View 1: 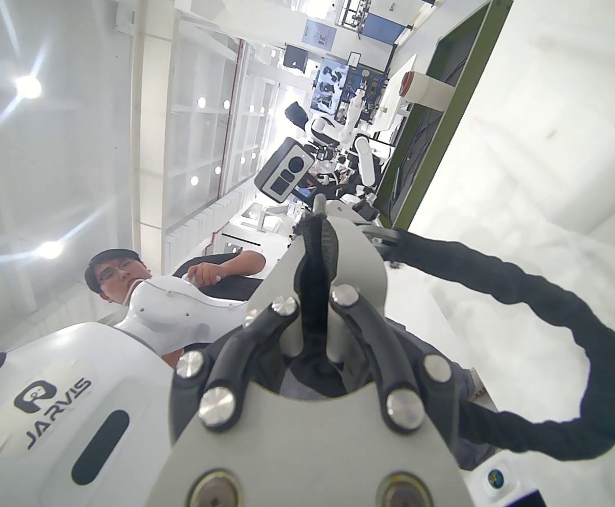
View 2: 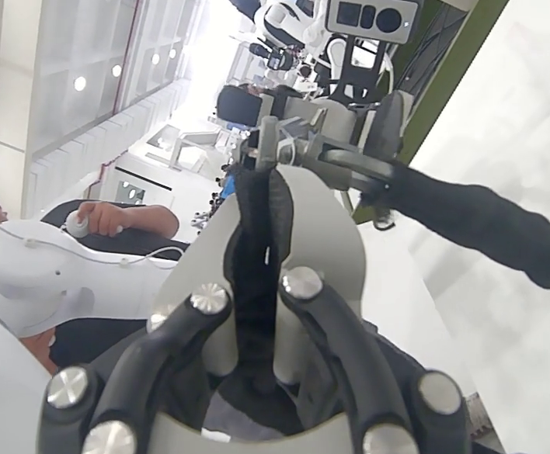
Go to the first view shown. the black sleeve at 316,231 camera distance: 4.7 inches
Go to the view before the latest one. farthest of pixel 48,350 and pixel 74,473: Pixel 48,350
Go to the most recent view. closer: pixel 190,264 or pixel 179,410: Pixel 179,410
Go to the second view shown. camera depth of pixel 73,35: 183.3 inches
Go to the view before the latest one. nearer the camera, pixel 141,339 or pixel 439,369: Pixel 439,369
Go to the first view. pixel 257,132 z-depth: 251.1 inches
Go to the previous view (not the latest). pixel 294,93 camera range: 235.7 inches
